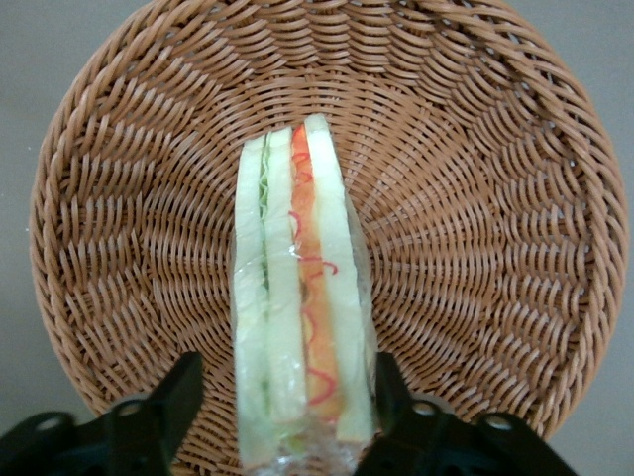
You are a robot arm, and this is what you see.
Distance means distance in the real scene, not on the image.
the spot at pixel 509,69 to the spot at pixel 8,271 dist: 32.1 cm
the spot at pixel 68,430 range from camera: 10.4 cm
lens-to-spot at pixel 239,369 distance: 13.4 cm
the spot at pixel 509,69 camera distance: 16.7 cm
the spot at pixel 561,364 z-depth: 19.1 cm
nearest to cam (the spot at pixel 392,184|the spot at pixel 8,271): the spot at pixel 392,184
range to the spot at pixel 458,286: 22.7 cm
